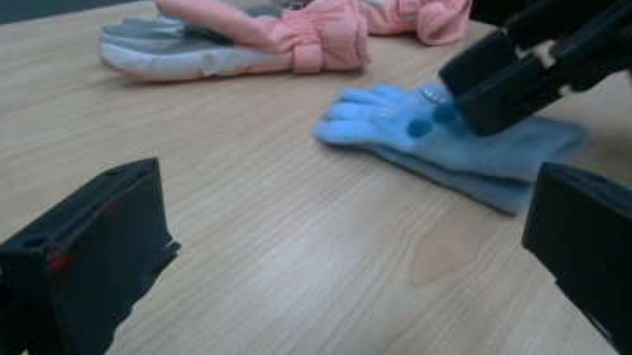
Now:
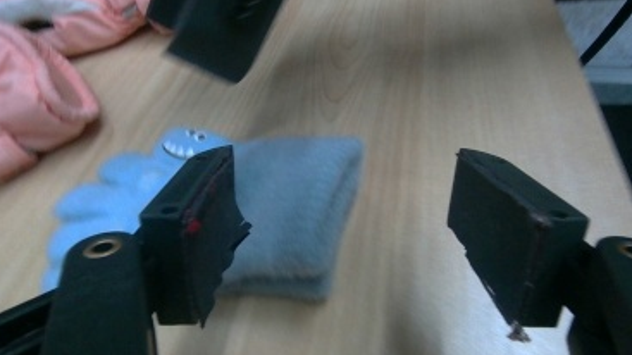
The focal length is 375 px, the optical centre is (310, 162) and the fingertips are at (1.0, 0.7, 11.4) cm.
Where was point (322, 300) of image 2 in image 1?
[514, 214]
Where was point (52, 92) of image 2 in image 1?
[364, 32]
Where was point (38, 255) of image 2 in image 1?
[309, 117]
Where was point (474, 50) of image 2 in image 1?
out of view
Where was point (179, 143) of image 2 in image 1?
[436, 93]
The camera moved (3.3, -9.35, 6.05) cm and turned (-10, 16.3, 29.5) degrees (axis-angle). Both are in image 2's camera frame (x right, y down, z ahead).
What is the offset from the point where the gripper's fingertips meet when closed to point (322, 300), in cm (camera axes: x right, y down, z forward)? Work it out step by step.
Same point in image 1: (514, 214)
Lens distortion: small
Without the rotation = (514, 214) rotated by (10, -16.3, -29.5) degrees = (380, 77)
Disparity in y = 77 - 300 = -223 px
Pixels from centre = 77 - 162 = -85 px
Depth = (focal length * move down - pixels from centre * move ahead) / disparity = (375 * (-9.35) - (-85) * 6.05) / (-223) = (-3506.25 - (-514.25)) / (-223) = -2992 / (-223) = 13.4 cm
Right of the camera = (x - centre x) * depth / focal length = (322 - 310) * 13.4 / 375 = 0.4 cm
Down from the camera = (y - centre y) * depth / focal length = (300 - 162) * 13.4 / 375 = 4.9 cm
From the fingertips = (right, down, depth) - fingertips = (0.4, 4.9, 13.4) - (1.0, 0.7, 11.4) = (-0.6, 4.2, 2.0) cm
Would the fingertips close on that exact spot? no
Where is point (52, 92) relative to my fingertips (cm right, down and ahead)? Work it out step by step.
Same point in image 1: (364, 32)
Lens distortion: small
Without the rotation = (364, 32) rotated by (10, -16.3, -29.5) degrees = (164, -32)
Disparity in y = -32 - 92 = -124 px
Pixels from centre = -32 - 162 = -194 px
Depth = (focal length * move down - pixels from centre * move ahead) / disparity = (375 * (-9.35) - (-194) * 6.05) / (-124) = (-3506.25 - (-1173.7)) / (-124) = -2332.55 / (-124) = 18.8 cm
Right of the camera = (x - centre x) * depth / focal length = (52 - 310) * 18.8 / 375 = -12.9 cm
Down from the camera = (y - centre y) * depth / focal length = (92 - 162) * 18.8 / 375 = -3.5 cm
From the fingertips = (right, down, depth) - fingertips = (-12.9, -3.5, 18.8) - (1.0, 0.7, 11.4) = (-13.9, -4.2, 7.4) cm
Would the fingertips close on that exact spot? no
